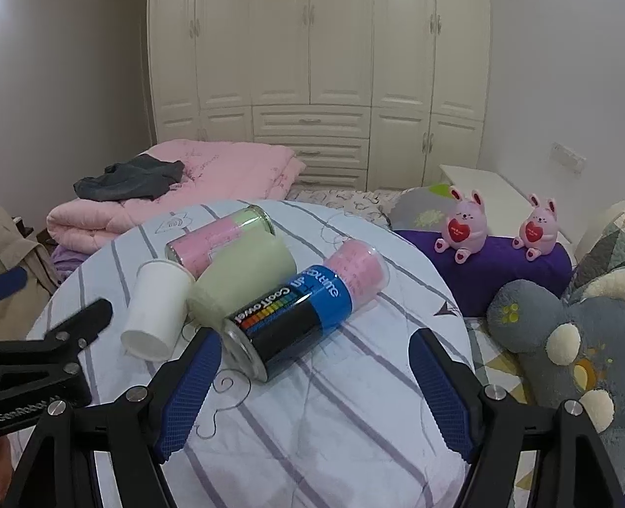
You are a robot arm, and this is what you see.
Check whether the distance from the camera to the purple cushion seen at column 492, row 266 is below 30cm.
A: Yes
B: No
B
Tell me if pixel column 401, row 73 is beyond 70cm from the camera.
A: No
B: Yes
B
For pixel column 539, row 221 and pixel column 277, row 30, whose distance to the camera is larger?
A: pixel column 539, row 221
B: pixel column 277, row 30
B
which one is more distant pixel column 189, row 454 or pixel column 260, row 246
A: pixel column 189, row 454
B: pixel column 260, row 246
B
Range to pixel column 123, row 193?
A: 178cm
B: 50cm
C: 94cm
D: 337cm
C
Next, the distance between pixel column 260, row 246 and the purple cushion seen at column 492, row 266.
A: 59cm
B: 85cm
A
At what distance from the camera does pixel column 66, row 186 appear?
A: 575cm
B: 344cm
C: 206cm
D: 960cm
C
